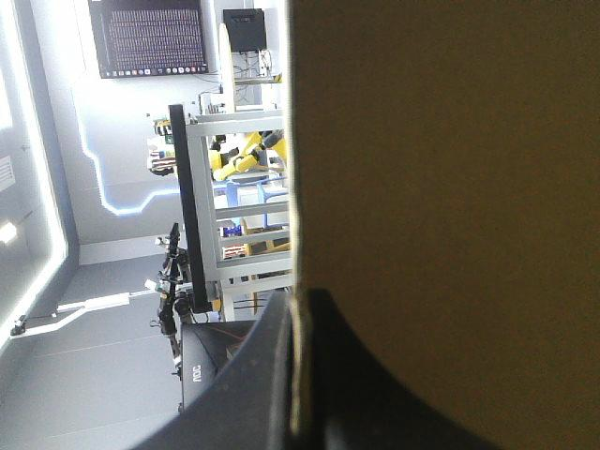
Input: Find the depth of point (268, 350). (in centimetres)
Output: Somewhere near 8.6 cm.
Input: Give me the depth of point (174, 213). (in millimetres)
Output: I'd estimate 5533 mm.
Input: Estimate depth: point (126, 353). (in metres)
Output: 3.888 m from the camera.
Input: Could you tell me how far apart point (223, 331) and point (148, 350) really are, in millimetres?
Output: The distance is about 2169 mm.
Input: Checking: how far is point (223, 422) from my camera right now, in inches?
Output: 2.5 in from the camera.
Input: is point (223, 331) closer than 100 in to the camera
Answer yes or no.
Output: Yes
